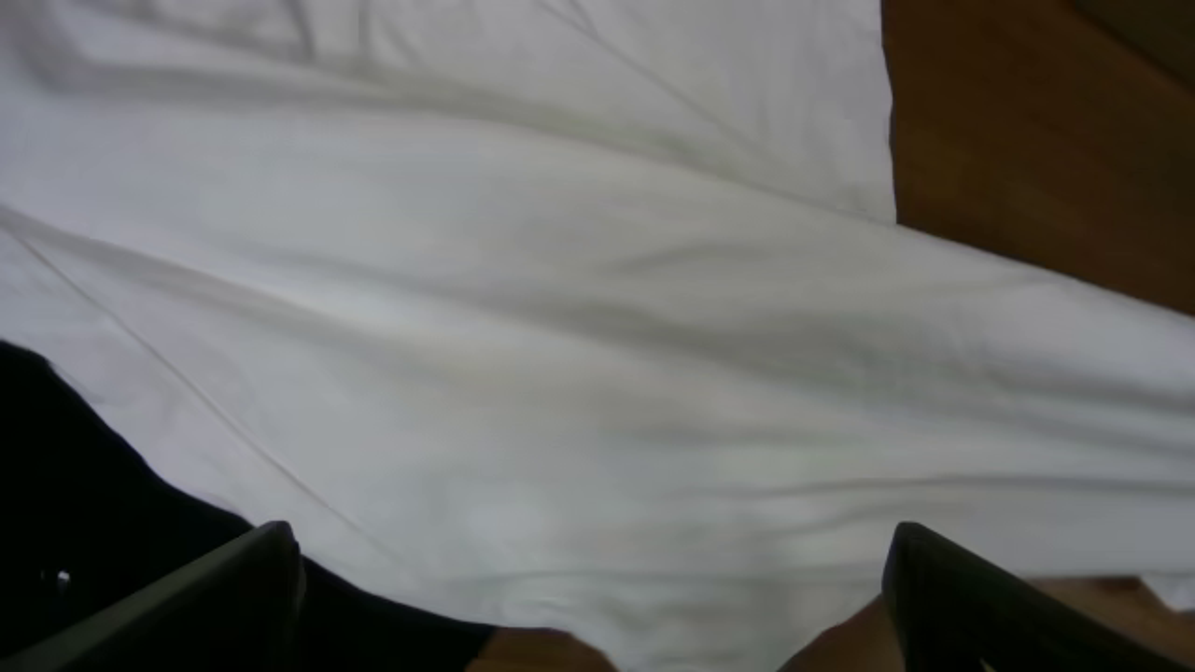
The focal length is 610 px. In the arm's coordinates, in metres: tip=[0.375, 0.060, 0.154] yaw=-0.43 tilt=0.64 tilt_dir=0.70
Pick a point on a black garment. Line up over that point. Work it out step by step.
Black garment: at (101, 531)
Going straight down, the gripper lands at: (474, 462)
Gap right in the picture ≈ -0.129 m
Gap up in the picture ≈ -0.021 m
Picture right, in the arm's axes = (cos(yaw), sin(yaw)) = (cos(-0.43), sin(-0.43)) = (0.909, -0.417)
Picture up, in the arm's axes = (-sin(yaw), cos(yaw)) = (0.417, 0.909)
Move = gap right × picture right + gap up × picture up = -0.129 × (0.909, -0.417) + (-0.021) × (0.417, 0.909) = (-0.126, 0.035) m
Goal = tip + move = (0.375, 0.060) + (-0.126, 0.035) = (0.249, 0.095) m
Distance to move = √((-0.126)² + 0.035²) = 0.131 m
Already lined up (within 0.02 m)? 0.131 ≥ 0.02, so no
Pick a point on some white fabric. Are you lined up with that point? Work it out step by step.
White fabric: at (590, 383)
Going straight down, the gripper lands at: (474, 462)
Gap right in the picture ≈ 0.050 m
Gap up in the picture ≈ 0.034 m
Picture right, in the arm's axes = (cos(yaw), sin(yaw)) = (cos(-0.43), sin(-0.43)) = (0.909, -0.417)
Picture up, in the arm's axes = (-sin(yaw), cos(yaw)) = (0.417, 0.909)
Move = gap right × picture right + gap up × picture up = 0.050 × (0.909, -0.417) + 0.034 × (0.417, 0.909) = (0.060, 0.010) m
Goal = tip + move = (0.375, 0.060) + (0.060, 0.010) = (0.435, 0.070) m
Distance to move = √(0.060² + 0.010²) = 0.061 m
Lined up (within 0.02 m)? 0.061 ≥ 0.02, so no
